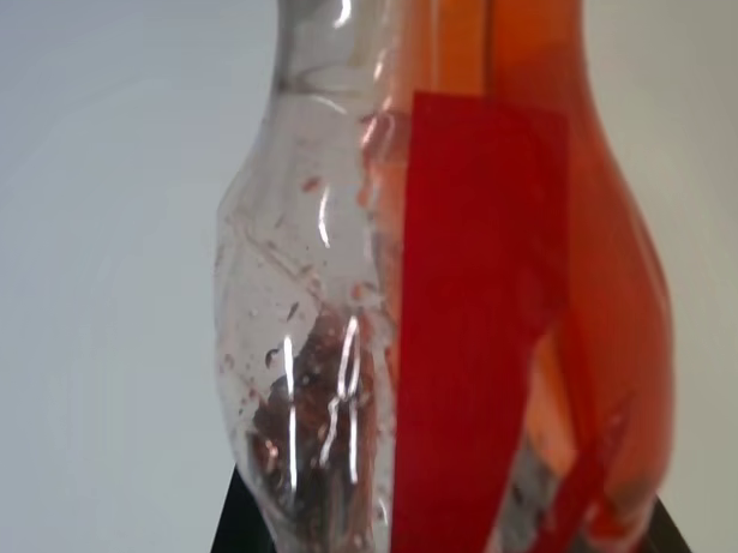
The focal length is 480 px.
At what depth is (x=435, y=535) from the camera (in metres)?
0.063

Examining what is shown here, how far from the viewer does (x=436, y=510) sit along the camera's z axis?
0.066m

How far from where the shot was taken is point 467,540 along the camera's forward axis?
63 mm

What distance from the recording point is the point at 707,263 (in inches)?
12.13

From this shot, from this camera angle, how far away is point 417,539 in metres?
0.062

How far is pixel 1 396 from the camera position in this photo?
1.098 feet

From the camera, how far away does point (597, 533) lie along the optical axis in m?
0.061

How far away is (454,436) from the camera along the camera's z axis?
109 mm

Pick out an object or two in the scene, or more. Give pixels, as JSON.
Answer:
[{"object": "red label", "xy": [468, 324]}]
